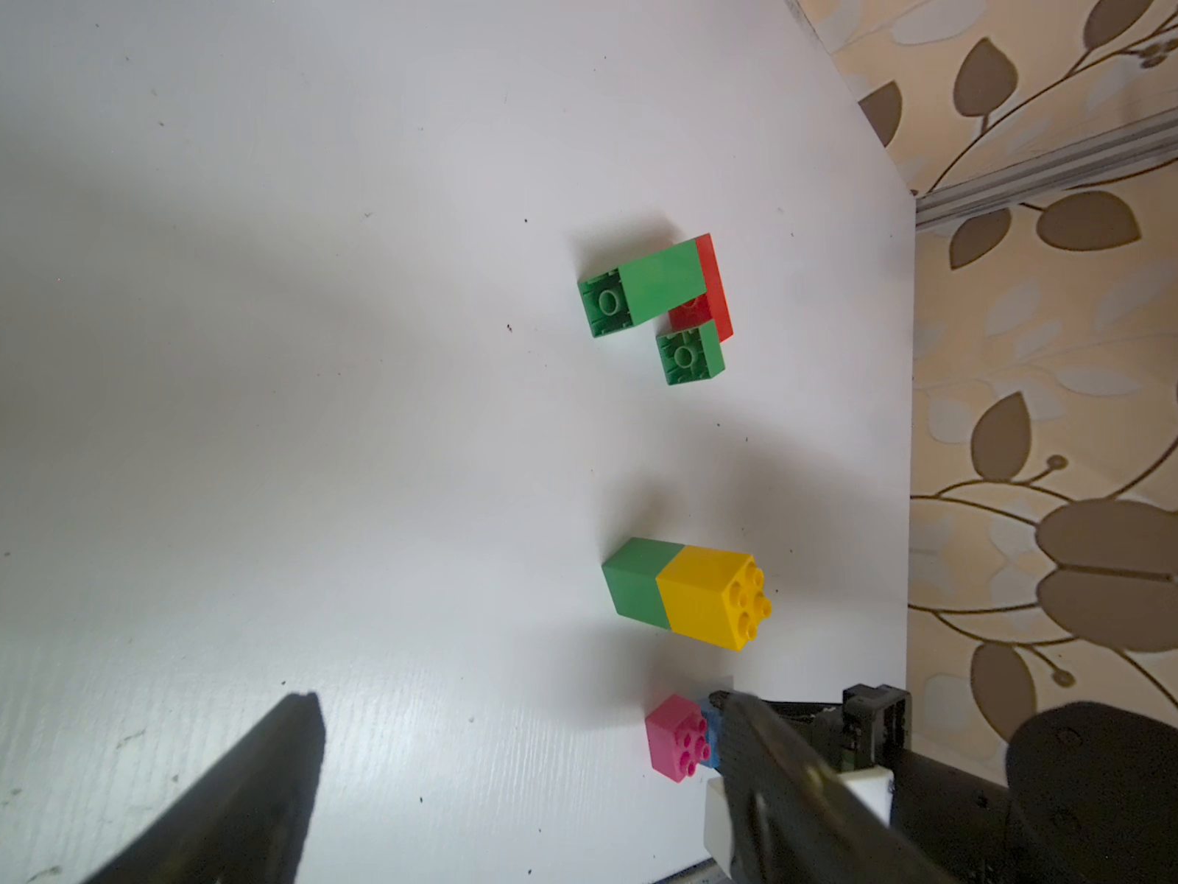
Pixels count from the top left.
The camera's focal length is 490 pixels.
Q: Estimate the yellow brick at 713,584's real width, not how big it looks in the image. Give it in m. Round it. Number only.
A: 0.06
Q: For this image, determine the depth of the yellow brick at 713,584. Give it in m. Round it. Number only.
A: 0.24
